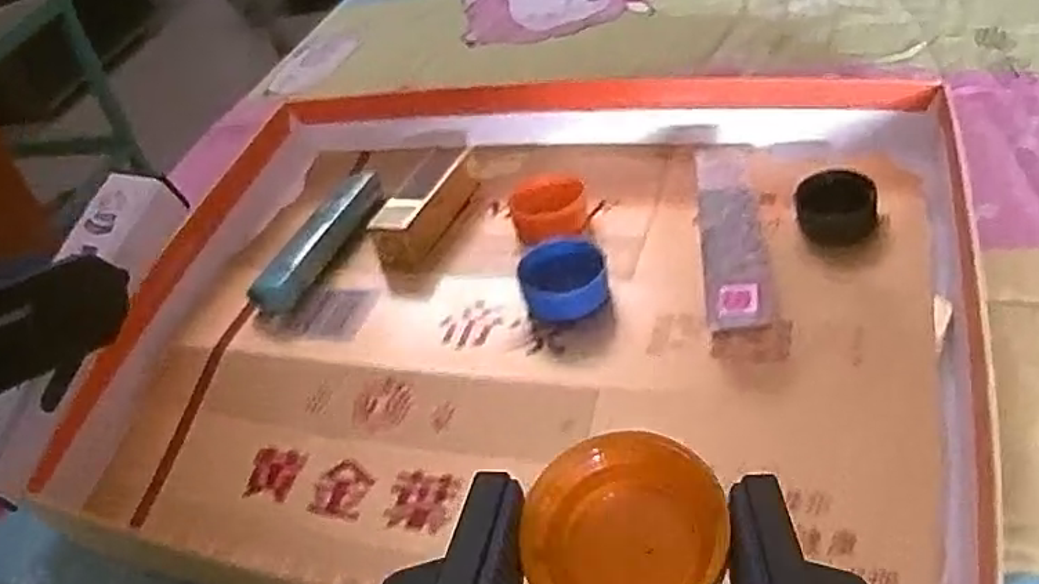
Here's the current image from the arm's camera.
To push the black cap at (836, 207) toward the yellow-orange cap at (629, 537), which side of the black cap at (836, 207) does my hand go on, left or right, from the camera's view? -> right
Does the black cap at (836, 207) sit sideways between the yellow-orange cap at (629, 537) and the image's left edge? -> no
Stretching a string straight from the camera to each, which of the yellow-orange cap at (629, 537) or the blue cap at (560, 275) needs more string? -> the blue cap
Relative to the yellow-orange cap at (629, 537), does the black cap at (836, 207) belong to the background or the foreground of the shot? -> the background
